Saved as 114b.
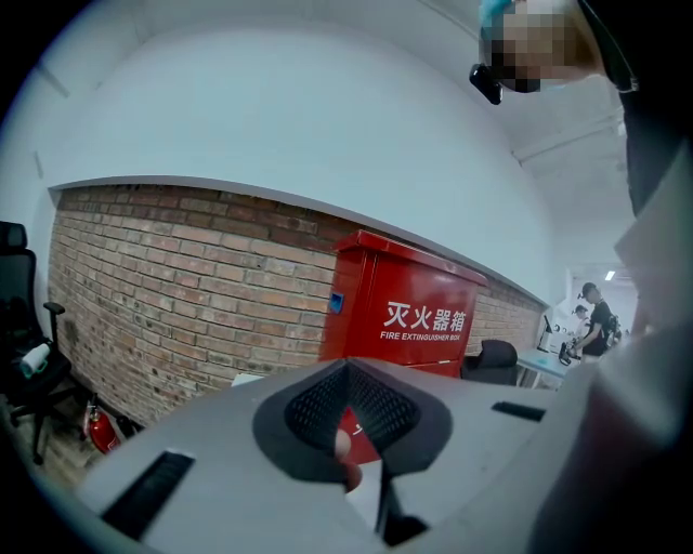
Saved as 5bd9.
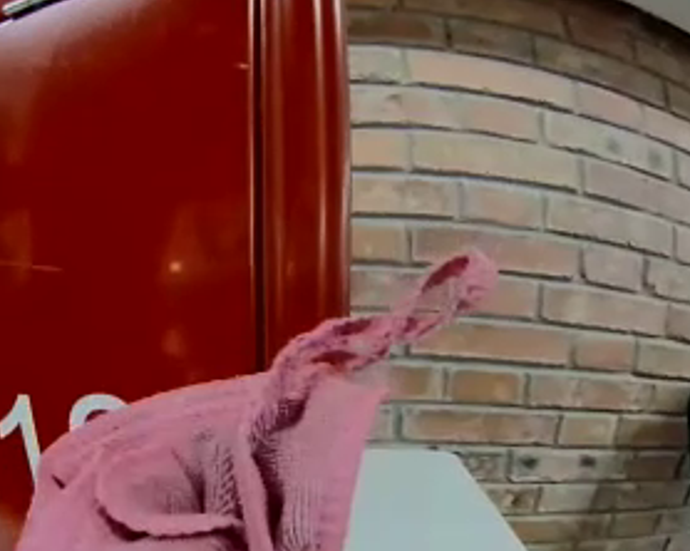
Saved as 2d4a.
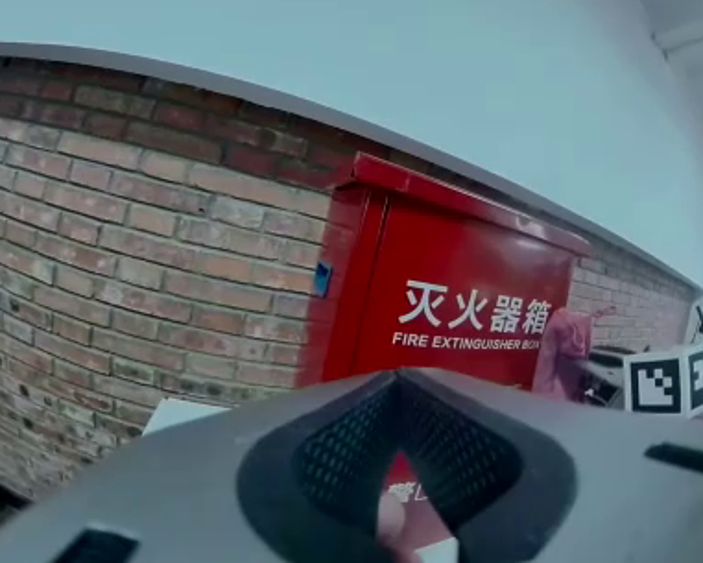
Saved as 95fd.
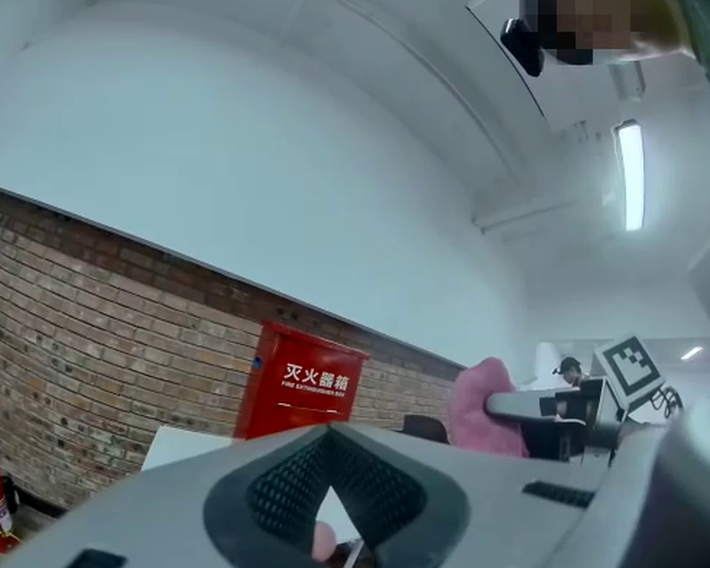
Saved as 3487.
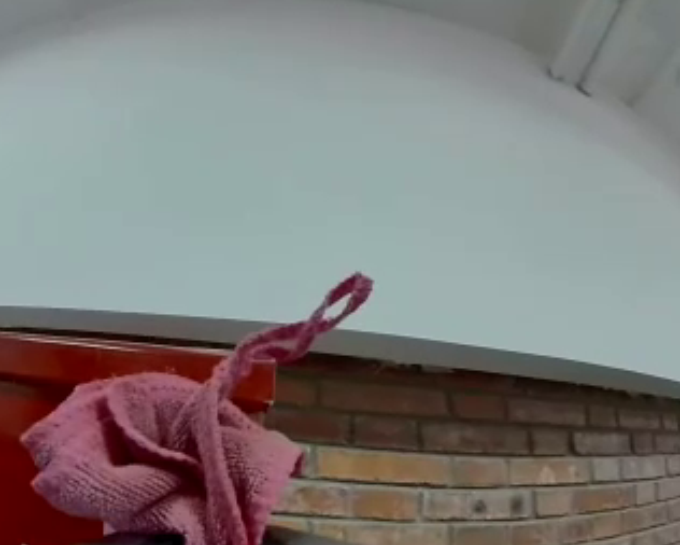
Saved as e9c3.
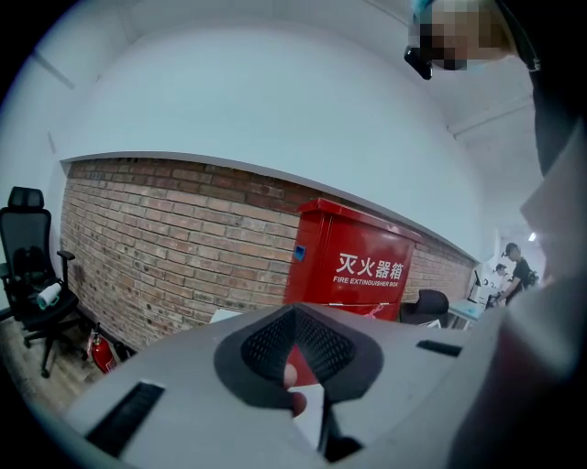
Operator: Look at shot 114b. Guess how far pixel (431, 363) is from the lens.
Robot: 31.1 cm
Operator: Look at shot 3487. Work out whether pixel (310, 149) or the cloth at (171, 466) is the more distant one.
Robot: pixel (310, 149)
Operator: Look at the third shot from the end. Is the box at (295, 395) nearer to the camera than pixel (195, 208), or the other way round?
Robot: the box at (295, 395)
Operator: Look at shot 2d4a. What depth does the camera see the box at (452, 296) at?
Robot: 27.9 cm
